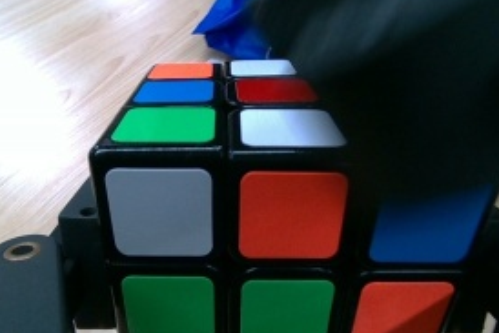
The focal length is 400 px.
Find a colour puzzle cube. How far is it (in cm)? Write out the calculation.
Pixel: (285, 277)
Opposite edges: (102, 223), (483, 223)
Size in pixels = 483 - 102 = 381 px
Real size ~ 6.1 cm
Depth = focal length * real size / size in pixels = 400 * 6.1 / 381 = 6.4 cm
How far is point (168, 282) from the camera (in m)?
0.069
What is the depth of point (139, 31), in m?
0.325
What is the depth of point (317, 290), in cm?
6.8
